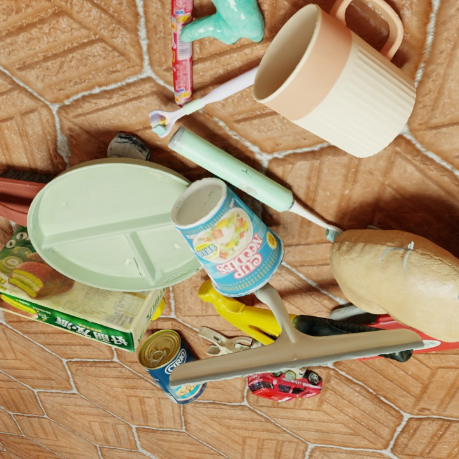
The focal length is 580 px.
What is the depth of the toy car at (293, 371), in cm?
85.1
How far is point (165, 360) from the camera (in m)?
0.922
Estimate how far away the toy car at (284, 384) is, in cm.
88.7
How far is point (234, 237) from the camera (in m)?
0.598
